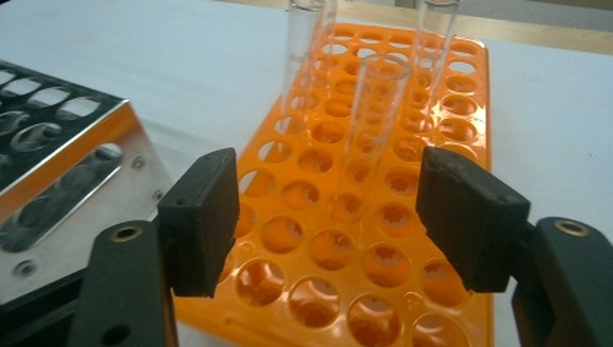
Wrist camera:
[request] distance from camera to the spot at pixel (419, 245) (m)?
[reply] 0.131 m.
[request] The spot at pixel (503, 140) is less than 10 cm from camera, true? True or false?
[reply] False.
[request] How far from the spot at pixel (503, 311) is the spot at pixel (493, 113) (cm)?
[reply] 16.4 cm.
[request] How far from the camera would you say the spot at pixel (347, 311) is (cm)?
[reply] 11.5 cm.
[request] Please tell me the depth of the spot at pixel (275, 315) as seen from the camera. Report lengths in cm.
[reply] 11.5 cm.
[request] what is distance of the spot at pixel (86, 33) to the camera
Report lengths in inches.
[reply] 14.8 in.
